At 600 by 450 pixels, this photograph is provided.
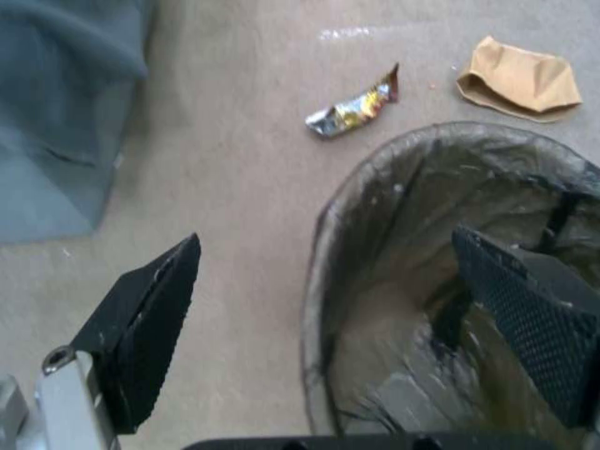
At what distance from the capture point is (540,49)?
0.618 m

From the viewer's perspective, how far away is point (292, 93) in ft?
1.966

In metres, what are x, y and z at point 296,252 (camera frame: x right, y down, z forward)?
(-0.005, 0.030, 0.486)

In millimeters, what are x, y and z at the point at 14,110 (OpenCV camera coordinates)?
(-283, -87, 300)

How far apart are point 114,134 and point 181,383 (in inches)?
14.21

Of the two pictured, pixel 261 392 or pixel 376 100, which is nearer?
pixel 261 392

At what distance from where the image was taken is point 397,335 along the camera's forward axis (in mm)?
415

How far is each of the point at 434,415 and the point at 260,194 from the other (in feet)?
1.155

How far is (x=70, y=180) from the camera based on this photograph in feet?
1.383

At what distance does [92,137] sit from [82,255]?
0.150 m

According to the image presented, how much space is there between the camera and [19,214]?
0.433 metres

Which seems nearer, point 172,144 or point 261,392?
point 261,392

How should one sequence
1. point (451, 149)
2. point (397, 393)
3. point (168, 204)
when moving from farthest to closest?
point (168, 204)
point (397, 393)
point (451, 149)

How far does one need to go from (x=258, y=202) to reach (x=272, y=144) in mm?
92

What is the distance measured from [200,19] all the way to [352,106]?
40.5 centimetres

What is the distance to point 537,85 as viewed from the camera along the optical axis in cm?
54.0

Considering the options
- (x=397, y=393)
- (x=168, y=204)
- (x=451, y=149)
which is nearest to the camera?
(x=451, y=149)

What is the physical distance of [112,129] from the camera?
537mm

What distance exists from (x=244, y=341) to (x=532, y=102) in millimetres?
580

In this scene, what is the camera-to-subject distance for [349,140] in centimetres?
56.6

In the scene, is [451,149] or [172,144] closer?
[451,149]

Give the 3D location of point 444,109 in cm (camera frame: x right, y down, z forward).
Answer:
(27.3, -16.6, 57.1)

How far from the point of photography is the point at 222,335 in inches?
16.79
